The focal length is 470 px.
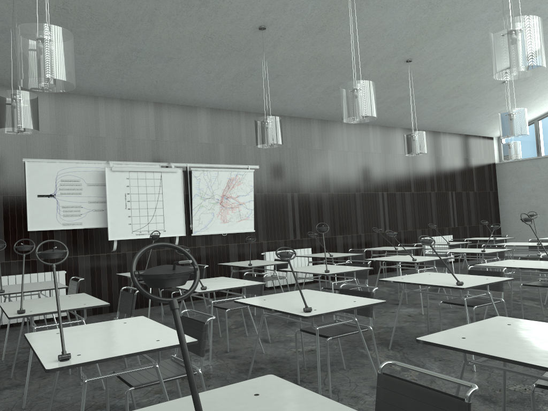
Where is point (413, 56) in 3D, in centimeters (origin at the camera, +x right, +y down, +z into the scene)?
(237, -252, 802)

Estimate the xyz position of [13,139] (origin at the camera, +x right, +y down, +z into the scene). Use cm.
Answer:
(-354, -90, 646)

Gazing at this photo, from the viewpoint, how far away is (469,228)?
475 inches

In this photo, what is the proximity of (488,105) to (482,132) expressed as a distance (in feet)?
6.22

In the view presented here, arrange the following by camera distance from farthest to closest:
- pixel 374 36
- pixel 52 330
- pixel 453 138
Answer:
pixel 453 138 → pixel 374 36 → pixel 52 330

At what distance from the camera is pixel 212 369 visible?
408 cm

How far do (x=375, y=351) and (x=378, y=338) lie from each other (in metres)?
1.36

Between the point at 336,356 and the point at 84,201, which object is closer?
the point at 336,356

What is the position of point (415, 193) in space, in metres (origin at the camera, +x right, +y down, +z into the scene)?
(3.28, -0.27, 11.01)

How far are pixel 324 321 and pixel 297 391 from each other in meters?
4.23

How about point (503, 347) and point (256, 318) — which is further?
point (256, 318)

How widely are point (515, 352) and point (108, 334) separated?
204cm

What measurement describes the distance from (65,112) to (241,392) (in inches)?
248

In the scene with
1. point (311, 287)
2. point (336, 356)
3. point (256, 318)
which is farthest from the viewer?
point (311, 287)

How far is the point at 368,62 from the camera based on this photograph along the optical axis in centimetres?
790

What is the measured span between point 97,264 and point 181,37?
3434 mm

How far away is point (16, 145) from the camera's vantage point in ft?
21.2

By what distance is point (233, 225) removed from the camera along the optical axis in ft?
26.8

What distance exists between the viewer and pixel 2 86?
21.2ft

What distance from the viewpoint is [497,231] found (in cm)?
1279

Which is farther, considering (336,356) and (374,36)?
(374,36)

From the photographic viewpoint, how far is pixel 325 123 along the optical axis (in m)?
9.64

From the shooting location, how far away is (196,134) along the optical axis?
26.2ft
